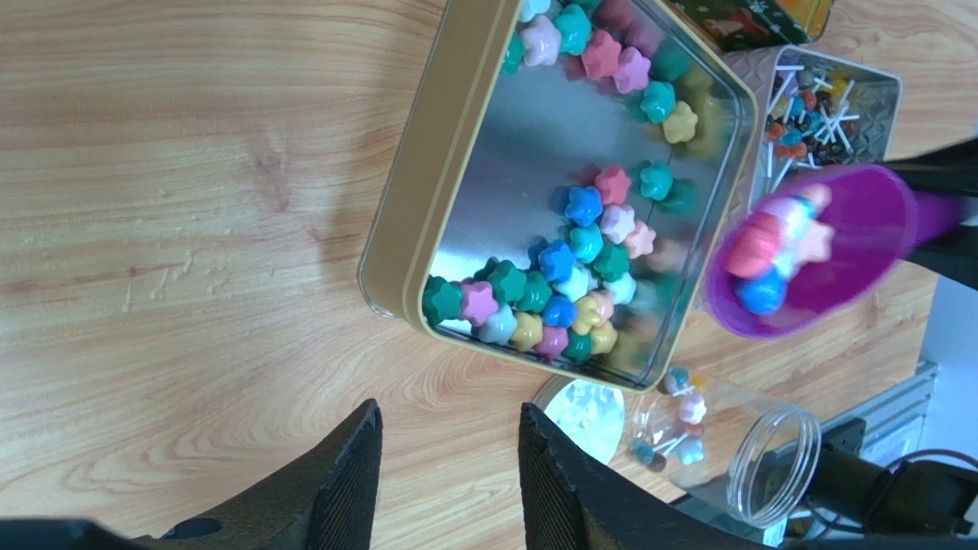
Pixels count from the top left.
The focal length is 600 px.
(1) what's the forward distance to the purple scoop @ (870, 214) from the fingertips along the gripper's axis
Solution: 12.0cm
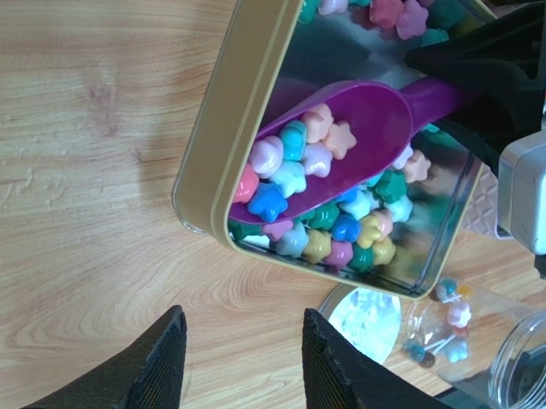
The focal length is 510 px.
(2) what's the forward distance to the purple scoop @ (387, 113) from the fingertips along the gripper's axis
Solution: 16.6cm
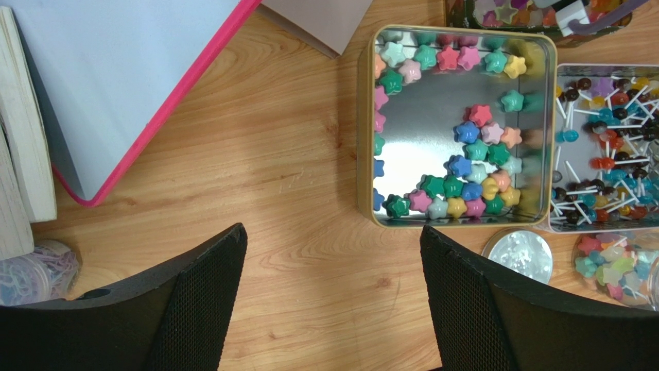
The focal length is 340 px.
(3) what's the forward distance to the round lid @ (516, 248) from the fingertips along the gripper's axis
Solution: 11.0cm
